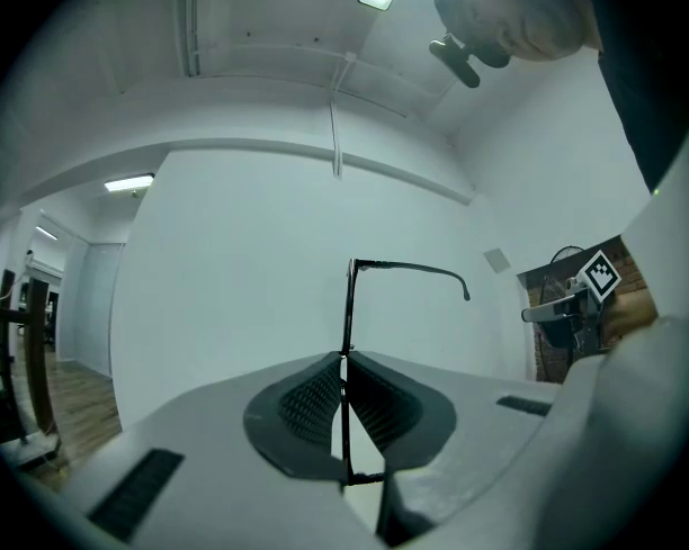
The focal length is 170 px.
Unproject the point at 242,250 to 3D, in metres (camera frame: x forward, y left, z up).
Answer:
(0.629, 0.418, 0.100)

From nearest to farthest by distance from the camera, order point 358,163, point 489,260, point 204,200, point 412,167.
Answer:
point 204,200
point 358,163
point 412,167
point 489,260

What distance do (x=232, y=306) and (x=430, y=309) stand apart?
3.045 ft

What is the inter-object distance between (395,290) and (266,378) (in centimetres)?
67.1

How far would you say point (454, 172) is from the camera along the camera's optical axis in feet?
4.28

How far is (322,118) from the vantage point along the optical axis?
96.7 centimetres

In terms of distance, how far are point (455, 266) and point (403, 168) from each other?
2.478 feet

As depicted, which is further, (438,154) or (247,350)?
(438,154)

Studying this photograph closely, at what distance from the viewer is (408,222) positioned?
967 millimetres

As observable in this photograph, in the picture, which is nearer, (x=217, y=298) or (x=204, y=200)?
(x=217, y=298)

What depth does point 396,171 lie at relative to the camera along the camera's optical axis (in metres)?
1.03

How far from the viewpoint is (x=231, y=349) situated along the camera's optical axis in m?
0.53

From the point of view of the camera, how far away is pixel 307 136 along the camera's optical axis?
2.752 ft

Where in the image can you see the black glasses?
[348, 305]

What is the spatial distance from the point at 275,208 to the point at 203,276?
0.43 meters

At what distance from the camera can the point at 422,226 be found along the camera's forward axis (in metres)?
1.00

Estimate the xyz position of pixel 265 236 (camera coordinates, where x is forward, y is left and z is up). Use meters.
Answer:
(0.673, 0.339, 0.163)

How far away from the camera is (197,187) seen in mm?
614
